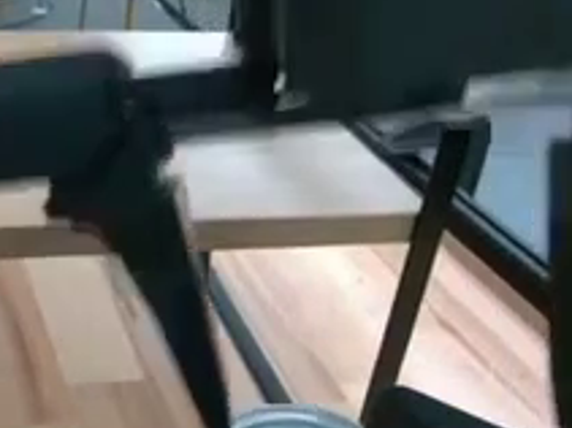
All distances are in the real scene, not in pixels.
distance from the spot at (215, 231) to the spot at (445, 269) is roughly 32.5 cm
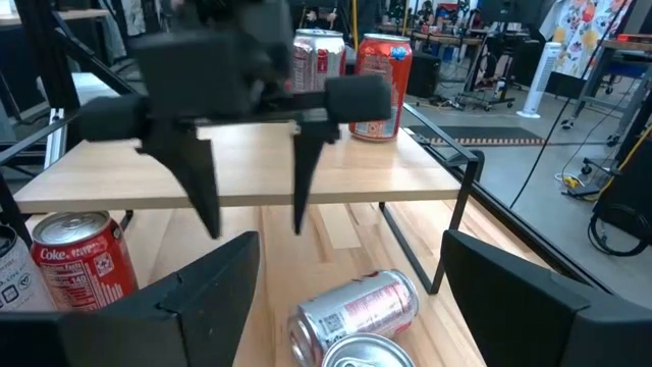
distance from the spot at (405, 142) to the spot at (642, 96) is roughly 393.0 cm
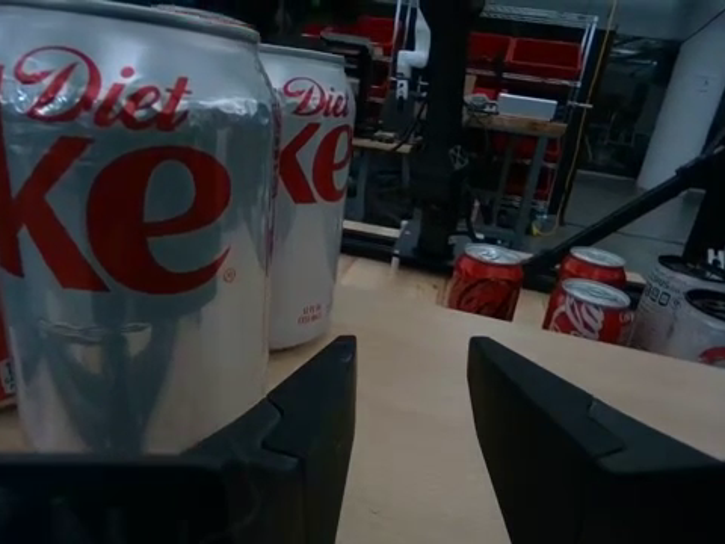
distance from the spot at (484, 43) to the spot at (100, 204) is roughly 356.3 cm
